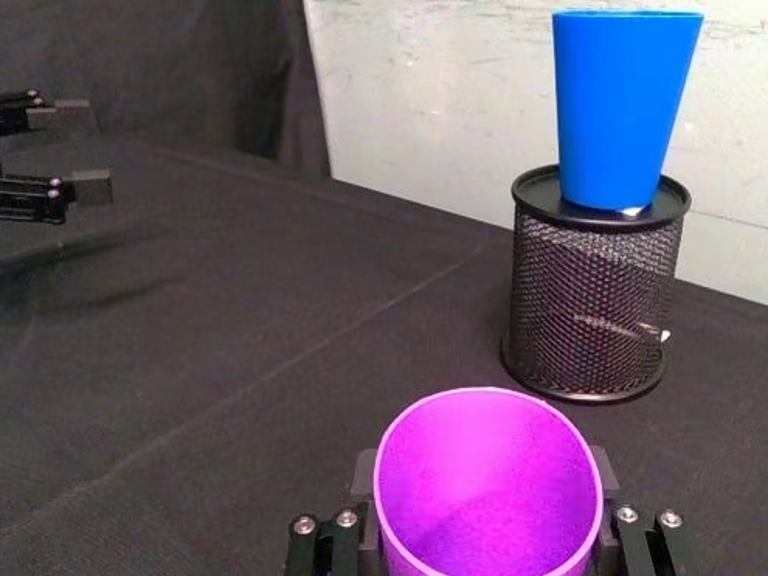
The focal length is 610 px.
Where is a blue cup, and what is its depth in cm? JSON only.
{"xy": [621, 61], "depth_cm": 24.4}
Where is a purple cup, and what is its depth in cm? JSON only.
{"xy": [487, 485], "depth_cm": 17.0}
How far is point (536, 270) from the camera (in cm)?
29.1
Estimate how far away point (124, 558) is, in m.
0.225
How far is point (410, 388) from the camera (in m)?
0.317
